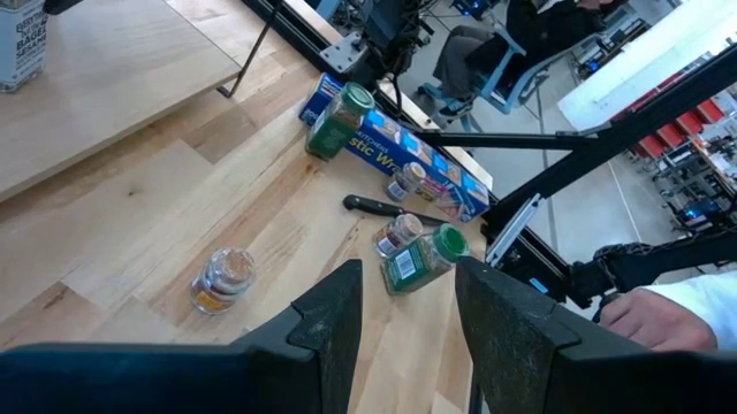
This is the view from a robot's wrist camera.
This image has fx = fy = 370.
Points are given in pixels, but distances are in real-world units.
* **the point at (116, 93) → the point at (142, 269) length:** 16.0 cm
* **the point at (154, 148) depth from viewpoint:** 37.5 cm
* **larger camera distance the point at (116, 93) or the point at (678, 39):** the point at (678, 39)
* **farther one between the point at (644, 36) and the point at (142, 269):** the point at (644, 36)
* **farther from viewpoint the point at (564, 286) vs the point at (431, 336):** the point at (564, 286)
